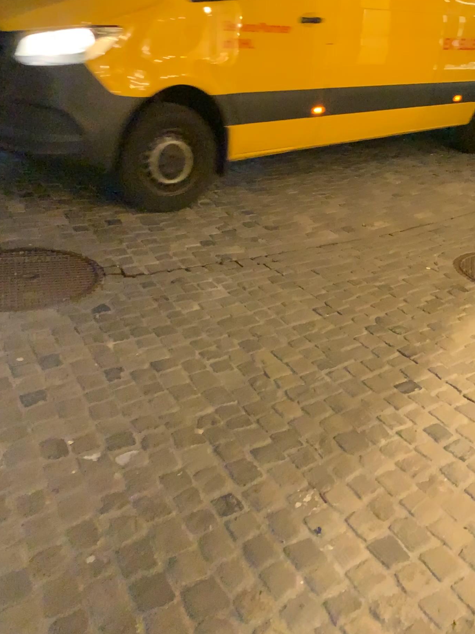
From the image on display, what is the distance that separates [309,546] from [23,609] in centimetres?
72

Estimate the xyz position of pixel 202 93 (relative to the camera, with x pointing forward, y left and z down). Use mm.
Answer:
(3512, 220, -1432)

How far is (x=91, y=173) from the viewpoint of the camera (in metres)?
4.07

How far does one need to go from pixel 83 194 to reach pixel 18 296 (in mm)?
1450

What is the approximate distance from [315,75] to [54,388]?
10.4 ft

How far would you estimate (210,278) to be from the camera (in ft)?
9.84

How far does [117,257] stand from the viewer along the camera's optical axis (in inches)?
124

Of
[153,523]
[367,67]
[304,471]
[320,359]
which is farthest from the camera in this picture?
[367,67]

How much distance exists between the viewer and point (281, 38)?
3.76 meters

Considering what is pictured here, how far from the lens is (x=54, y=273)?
2.92m

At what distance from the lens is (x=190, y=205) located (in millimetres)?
3930

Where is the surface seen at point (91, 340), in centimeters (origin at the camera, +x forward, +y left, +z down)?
(234, 62, 10)

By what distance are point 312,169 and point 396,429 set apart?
3.46 metres

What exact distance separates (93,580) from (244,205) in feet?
10.2

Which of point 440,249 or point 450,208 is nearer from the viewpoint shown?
point 440,249

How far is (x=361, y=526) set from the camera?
62.1 inches

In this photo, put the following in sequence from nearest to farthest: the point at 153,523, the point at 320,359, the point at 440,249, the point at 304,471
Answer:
the point at 153,523 < the point at 304,471 < the point at 320,359 < the point at 440,249

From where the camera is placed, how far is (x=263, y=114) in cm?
406

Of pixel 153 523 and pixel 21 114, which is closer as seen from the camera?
pixel 153 523

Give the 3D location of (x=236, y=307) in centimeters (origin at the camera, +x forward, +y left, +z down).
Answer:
(271, 0, -5)

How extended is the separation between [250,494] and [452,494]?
0.63 m

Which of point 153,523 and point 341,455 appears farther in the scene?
point 341,455

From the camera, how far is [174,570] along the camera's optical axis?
1406 mm
